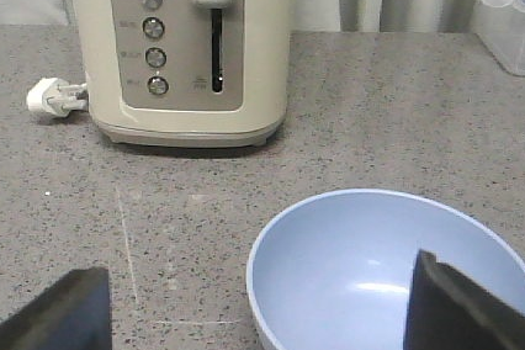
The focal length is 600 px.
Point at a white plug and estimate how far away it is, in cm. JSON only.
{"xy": [52, 97], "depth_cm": 47.2}
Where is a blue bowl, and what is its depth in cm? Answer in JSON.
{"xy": [332, 261], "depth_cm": 33.8}
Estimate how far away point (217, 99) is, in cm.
41.6
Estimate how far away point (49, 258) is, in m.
0.362
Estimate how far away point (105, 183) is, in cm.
42.5
